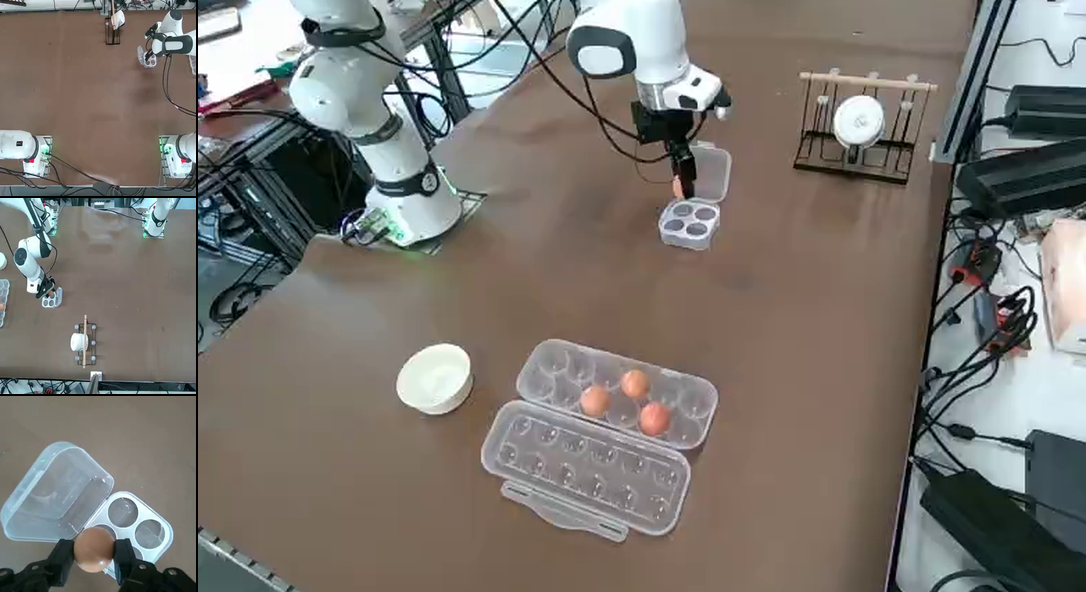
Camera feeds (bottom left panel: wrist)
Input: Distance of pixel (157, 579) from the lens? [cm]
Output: About 8.6 cm.
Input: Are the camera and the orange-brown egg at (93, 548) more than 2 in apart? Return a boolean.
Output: True
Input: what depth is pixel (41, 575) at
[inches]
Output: About 3.7 in.
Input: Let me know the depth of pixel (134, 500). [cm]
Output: About 20.9 cm.
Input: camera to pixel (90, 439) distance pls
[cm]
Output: About 24.2 cm.
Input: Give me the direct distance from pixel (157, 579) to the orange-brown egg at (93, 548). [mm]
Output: About 53 mm.
